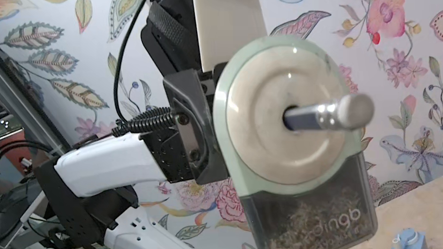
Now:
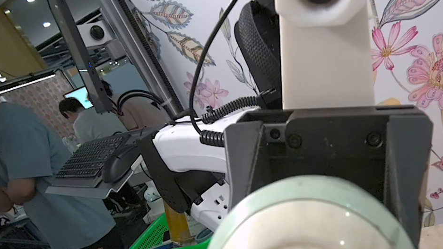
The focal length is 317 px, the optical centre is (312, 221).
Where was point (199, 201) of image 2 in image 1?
[114, 226]
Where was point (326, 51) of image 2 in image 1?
[224, 24]
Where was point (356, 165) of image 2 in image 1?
moved
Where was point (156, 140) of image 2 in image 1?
[59, 165]
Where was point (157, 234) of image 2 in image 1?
out of view
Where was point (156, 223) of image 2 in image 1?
out of view
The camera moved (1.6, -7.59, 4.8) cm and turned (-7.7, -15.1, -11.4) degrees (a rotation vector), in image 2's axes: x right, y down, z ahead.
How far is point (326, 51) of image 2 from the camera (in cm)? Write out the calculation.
Match in image 1: (224, 24)
Lens distortion: small, but non-square pixels can throw off triangulation
Depth: about 13.7 cm
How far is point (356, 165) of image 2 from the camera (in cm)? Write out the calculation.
Match in image 1: it moved, so can't triangulate
Depth: about 14.7 cm
